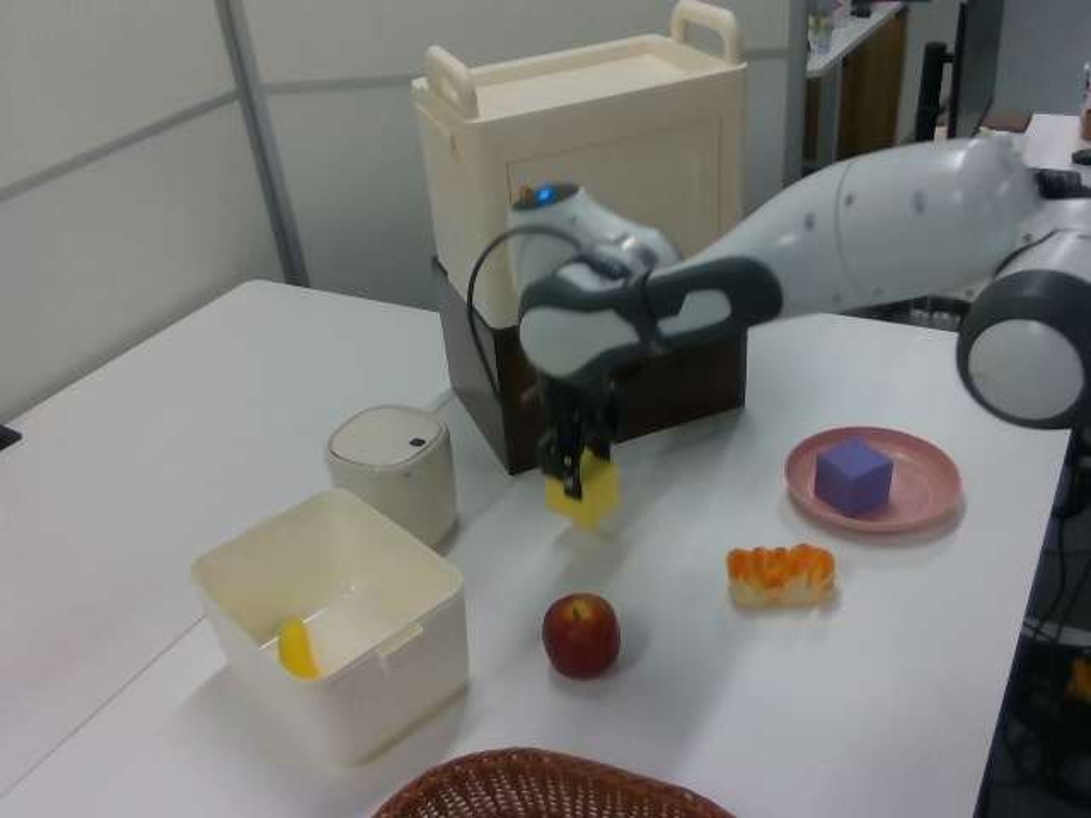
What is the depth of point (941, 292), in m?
0.740
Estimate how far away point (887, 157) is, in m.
0.728
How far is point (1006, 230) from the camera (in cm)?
68.2
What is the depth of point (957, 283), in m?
0.725
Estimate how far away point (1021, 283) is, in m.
0.639
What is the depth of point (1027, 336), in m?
0.623
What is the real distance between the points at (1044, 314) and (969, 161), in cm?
12.5
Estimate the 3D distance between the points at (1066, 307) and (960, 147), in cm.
14.3
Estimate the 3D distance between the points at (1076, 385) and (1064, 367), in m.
0.014
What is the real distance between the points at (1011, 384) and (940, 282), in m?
0.111
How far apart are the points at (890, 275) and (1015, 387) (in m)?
0.130
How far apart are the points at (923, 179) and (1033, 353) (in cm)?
14.6
